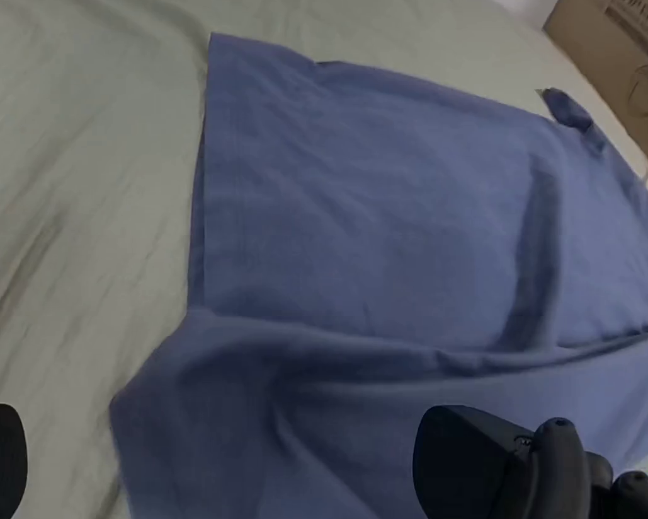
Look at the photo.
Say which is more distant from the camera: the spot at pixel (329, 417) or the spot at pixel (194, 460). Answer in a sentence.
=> Between the spot at pixel (329, 417) and the spot at pixel (194, 460), the more distant from the lens is the spot at pixel (329, 417).
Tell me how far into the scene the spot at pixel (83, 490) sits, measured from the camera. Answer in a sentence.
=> From the look of it, the spot at pixel (83, 490) is 9.8 cm from the camera.
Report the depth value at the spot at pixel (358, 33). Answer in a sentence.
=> Measured from the camera, the spot at pixel (358, 33) is 33.3 cm away.
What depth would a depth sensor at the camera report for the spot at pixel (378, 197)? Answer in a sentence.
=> The spot at pixel (378, 197) is at a depth of 21.6 cm.
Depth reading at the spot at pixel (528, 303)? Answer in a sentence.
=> The spot at pixel (528, 303) has a depth from the camera of 22.3 cm.
